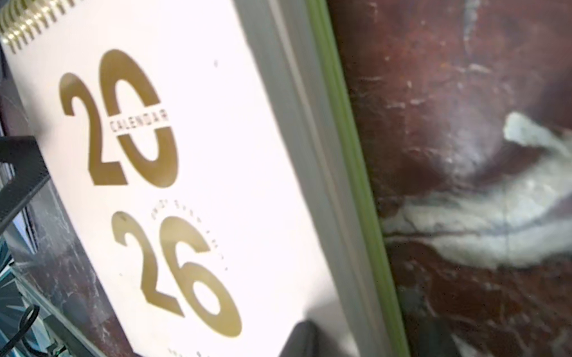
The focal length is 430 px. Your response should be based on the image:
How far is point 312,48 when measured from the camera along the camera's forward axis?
0.09 m

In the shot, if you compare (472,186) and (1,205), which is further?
(1,205)

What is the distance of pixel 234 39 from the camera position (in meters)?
0.08

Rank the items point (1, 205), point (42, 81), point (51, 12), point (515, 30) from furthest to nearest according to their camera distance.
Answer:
point (1, 205) > point (42, 81) > point (51, 12) > point (515, 30)

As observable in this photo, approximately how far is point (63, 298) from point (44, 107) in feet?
1.19

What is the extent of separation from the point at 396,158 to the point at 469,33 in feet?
0.11

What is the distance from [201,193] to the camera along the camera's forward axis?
0.12 m

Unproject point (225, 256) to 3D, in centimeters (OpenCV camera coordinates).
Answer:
(-1.4, 1.8, 12.1)

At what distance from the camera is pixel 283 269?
0.340 feet

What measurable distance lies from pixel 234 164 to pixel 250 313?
0.143ft

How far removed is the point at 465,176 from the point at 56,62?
14.0cm

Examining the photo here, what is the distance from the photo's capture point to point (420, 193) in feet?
0.31

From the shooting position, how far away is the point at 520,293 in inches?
3.32

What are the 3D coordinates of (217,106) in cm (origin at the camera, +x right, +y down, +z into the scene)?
(-1.4, -1.5, 9.6)

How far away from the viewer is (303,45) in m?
0.09

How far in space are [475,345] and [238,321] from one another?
6.4 centimetres

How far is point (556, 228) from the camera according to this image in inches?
2.86

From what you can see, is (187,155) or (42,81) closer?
(187,155)

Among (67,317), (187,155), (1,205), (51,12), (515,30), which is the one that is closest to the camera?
(515,30)

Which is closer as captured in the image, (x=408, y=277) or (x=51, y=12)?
(x=408, y=277)

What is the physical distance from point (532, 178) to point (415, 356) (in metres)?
0.06

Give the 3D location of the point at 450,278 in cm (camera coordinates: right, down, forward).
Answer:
(3.7, 2.1, 9.7)

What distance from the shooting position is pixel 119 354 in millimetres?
400
